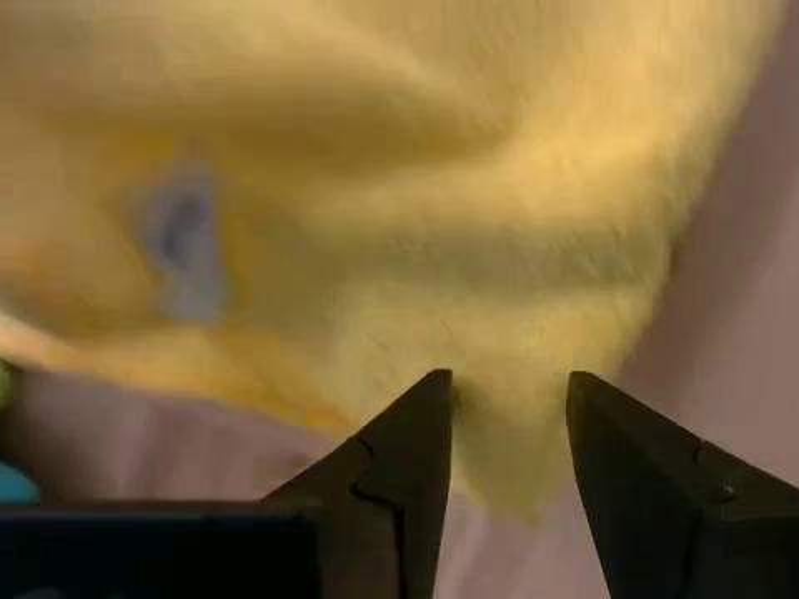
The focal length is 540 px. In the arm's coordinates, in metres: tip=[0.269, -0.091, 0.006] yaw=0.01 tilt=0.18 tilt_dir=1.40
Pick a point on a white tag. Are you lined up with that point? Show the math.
White tag: at (178, 218)
Where the gripper would land: (513, 380)
Error right in the picture ≈ -0.075 m
Error up in the picture ≈ 0.037 m
Picture right, in the arm's axes = (cos(yaw), sin(yaw)) = (cos(0.01), sin(0.01)) = (1.000, 0.010)
Picture up, in the arm's axes = (-sin(yaw), cos(yaw)) = (-0.010, 1.000)
Move = error right * picture right + error up * picture up = -0.075 * (1.000, 0.010) + 0.037 * (-0.010, 1.000) = (-0.075, 0.036) m
Target = tip + move = (0.269, -0.091) + (-0.075, 0.036) = (0.194, -0.055) m
Distance to move = sqrt((-0.075)^2 + 0.036^2) = 0.083 m
Lined up (within 0.02 m)? 0.083 >= 0.02, so no
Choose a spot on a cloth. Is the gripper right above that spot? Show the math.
Cloth: at (450, 150)
Where the gripper would land: (513, 380)
Error right in the picture ≈ -0.013 m
Error up in the picture ≈ 0.050 m
Picture right, in the arm's axes = (cos(yaw), sin(yaw)) = (cos(0.01), sin(0.01)) = (1.000, 0.010)
Picture up, in the arm's axes = (-sin(yaw), cos(yaw)) = (-0.010, 1.000)
Move = error right * picture right + error up * picture up = -0.013 * (1.000, 0.010) + 0.050 * (-0.010, 1.000) = (-0.013, 0.050) m
Target = tip + move = (0.269, -0.091) + (-0.013, 0.050) = (0.256, -0.041) m
Distance to move = sqrt((-0.013)^2 + 0.050^2) = 0.052 m
Lined up (within 0.02 m)? 0.052 >= 0.02, so no
